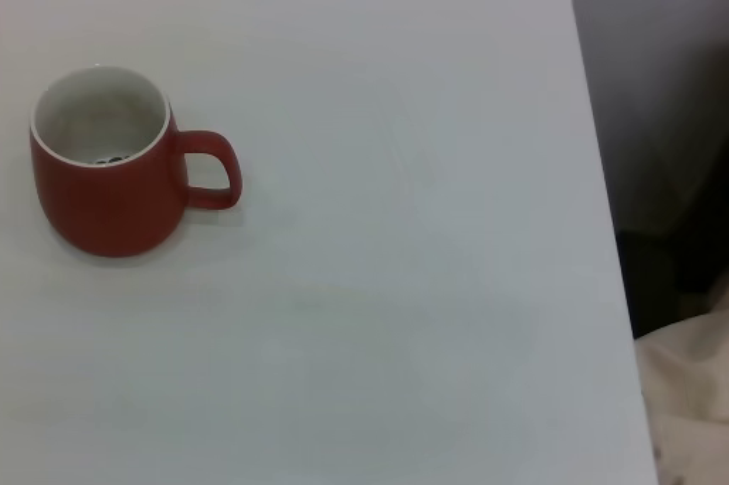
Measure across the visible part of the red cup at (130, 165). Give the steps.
Real span ≈ 10.9 cm
Edges: (80, 69), (167, 235)
Span in the image = √((167 - 80)² + (235 - 69)²) = 187 px
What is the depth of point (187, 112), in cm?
59.7
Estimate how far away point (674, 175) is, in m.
0.916
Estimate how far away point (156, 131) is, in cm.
51.9
